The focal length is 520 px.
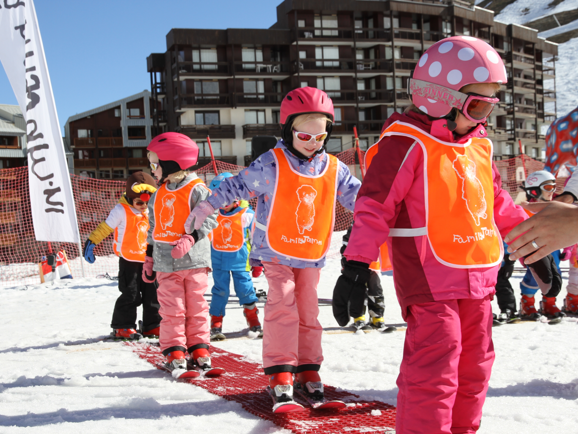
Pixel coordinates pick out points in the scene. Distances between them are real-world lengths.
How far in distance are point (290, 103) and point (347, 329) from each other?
2.88 meters

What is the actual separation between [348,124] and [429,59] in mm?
38115

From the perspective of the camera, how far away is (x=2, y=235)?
16480 millimetres

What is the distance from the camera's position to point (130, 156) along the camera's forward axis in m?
42.8

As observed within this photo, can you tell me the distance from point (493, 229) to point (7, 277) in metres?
14.0

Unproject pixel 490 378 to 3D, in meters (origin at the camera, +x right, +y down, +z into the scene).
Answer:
(1.08, 0.87, 2.80)

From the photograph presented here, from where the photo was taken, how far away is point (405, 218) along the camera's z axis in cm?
215

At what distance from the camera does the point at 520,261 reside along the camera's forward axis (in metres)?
2.12

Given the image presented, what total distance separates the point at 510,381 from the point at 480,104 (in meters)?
1.96

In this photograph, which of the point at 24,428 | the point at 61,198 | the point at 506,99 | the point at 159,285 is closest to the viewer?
the point at 24,428

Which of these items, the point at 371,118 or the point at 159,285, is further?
the point at 371,118

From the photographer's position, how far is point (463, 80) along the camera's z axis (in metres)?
2.15

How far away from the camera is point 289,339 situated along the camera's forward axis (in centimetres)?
305

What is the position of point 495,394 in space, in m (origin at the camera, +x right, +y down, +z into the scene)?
(1.20, 1.03, 3.02)

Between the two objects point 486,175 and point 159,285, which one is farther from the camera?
point 159,285

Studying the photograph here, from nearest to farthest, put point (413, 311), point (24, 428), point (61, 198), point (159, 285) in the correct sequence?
1. point (413, 311)
2. point (24, 428)
3. point (159, 285)
4. point (61, 198)

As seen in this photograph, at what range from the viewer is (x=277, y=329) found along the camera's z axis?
10.0 ft

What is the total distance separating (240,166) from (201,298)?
10899 millimetres

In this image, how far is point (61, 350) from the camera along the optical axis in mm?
4783

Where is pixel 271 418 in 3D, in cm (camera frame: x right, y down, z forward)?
(-9, 106, 271)

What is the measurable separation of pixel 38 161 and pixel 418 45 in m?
39.0

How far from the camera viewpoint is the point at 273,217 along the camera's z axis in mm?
3175

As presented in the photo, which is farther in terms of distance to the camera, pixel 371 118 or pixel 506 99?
pixel 506 99
